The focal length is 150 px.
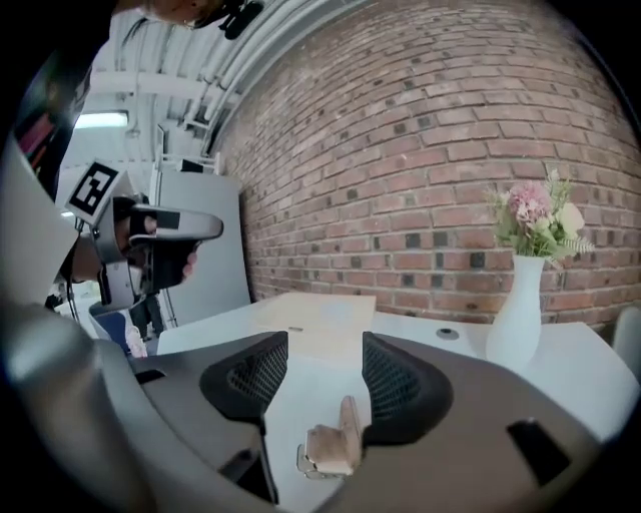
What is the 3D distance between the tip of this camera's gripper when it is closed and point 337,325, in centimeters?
25.4

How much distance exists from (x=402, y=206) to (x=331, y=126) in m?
0.458

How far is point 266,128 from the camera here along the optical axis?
0.800 m

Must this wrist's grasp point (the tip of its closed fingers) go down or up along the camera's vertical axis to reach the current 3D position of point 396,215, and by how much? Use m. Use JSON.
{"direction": "up", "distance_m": 0.181}

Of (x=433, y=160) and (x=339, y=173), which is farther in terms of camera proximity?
(x=339, y=173)

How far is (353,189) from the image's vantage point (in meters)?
0.514

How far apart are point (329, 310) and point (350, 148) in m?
0.569

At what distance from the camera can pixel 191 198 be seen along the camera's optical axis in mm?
709

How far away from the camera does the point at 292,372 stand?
0.882ft

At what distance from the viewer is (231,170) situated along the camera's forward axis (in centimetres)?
120.1

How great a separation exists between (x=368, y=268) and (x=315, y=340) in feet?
1.012

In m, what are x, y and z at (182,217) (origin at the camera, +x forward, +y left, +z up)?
(0.125, 0.148, 0.041)

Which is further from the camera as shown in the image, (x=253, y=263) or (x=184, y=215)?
(x=253, y=263)

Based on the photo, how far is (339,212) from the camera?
1.849ft

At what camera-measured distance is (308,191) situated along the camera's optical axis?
2.111 feet

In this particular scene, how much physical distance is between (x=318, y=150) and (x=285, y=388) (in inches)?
31.07

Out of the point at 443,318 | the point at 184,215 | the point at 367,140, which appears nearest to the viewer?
the point at 184,215

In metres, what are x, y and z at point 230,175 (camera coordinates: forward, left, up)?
(1.216, 0.873, 0.772)

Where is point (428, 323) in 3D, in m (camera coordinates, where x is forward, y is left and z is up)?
(0.365, -0.303, -0.190)

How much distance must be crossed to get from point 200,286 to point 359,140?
1.095 metres

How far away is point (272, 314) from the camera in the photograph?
0.416 m

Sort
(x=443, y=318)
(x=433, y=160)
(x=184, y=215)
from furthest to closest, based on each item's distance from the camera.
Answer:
(x=443, y=318), (x=433, y=160), (x=184, y=215)

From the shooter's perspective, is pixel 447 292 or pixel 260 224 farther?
pixel 260 224

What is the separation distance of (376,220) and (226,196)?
3.144 ft

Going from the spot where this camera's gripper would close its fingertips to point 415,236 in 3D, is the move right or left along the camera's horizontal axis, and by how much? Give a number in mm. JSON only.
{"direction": "right", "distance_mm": 282}

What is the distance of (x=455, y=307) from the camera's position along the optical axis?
0.351 m

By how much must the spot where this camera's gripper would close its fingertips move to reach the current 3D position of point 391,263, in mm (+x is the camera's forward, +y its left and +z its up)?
(359, -228, 34)
